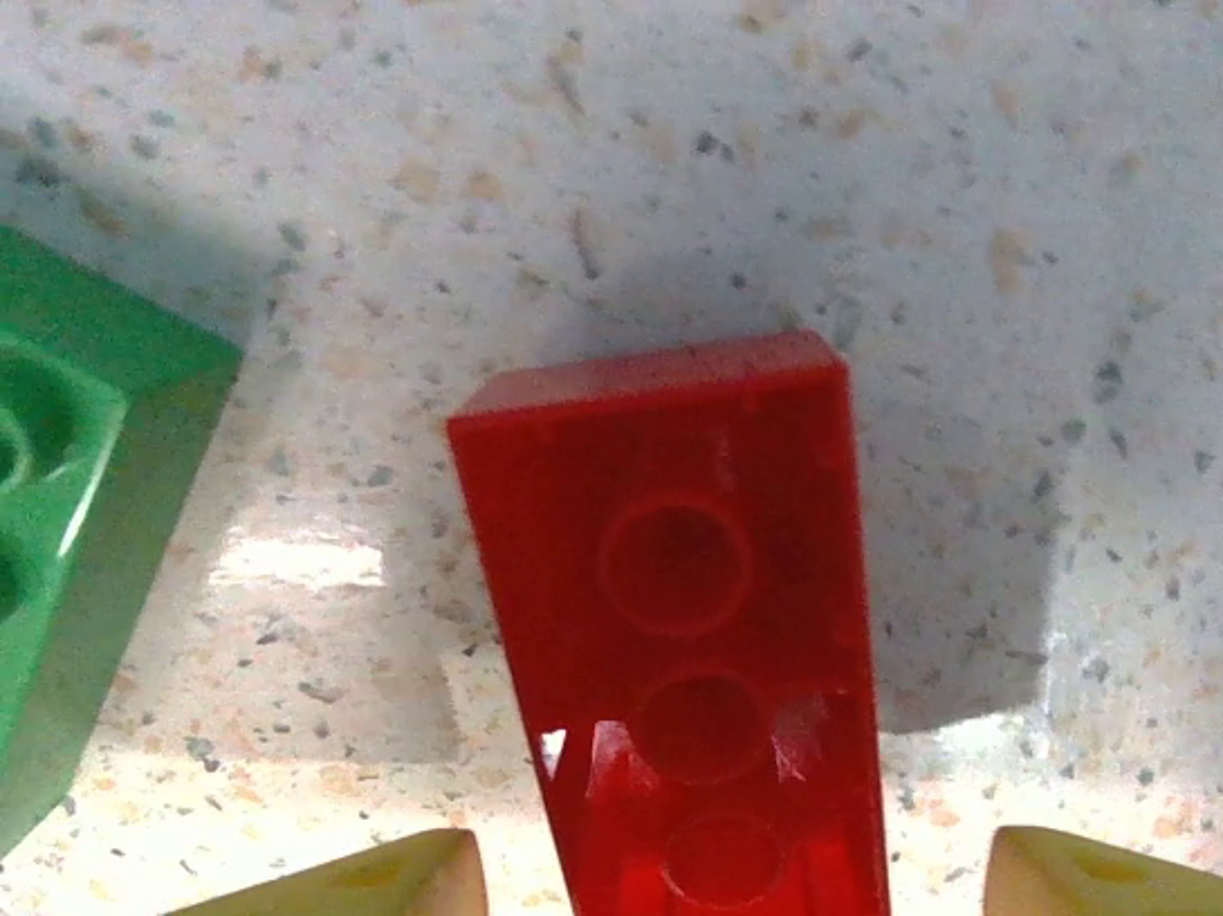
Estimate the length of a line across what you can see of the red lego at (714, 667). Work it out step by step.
Physical span ≈ 3.3 cm
Edge pixels: (514, 694), (868, 647)
Span in pixels = √((868 − 514)² + (694 − 647)²) = 357 px
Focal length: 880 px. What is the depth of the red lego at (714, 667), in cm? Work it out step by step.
Distance from the camera = focal length × physical span ÷ span in pixels = 880 × 3.3 ÷ 357 = 8.1 cm
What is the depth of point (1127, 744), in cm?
10.8
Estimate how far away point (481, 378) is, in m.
0.088
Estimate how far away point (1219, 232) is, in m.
0.085
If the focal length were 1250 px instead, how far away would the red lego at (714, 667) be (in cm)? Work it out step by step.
Distance from the camera = focal length × physical span ÷ span in pixels = 1250 × 3.3 ÷ 357 = 11.6 cm
